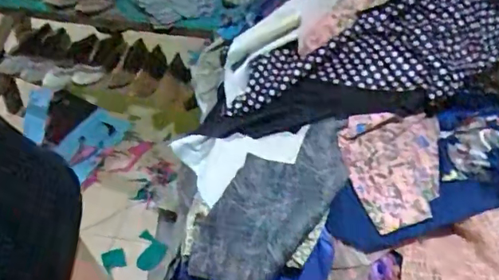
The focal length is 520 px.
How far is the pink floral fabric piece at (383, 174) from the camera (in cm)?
91.2
